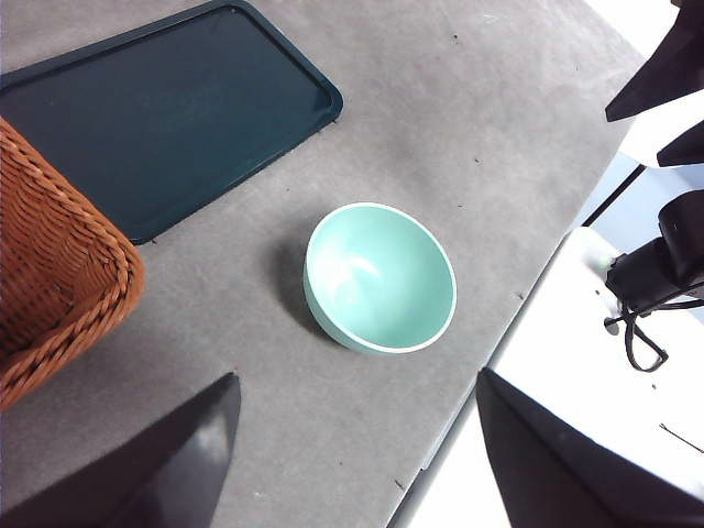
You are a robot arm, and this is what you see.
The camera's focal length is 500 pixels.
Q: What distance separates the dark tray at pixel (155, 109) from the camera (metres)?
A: 0.409 m.
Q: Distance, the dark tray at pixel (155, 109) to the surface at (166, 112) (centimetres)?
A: 0.9 cm.
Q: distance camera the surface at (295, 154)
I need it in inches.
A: 17.8 in.
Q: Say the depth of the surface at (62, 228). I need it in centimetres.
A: 29.6 cm.
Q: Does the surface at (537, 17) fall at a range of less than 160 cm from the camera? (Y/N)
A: Y.
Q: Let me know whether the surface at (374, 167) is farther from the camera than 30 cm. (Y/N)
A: Y.
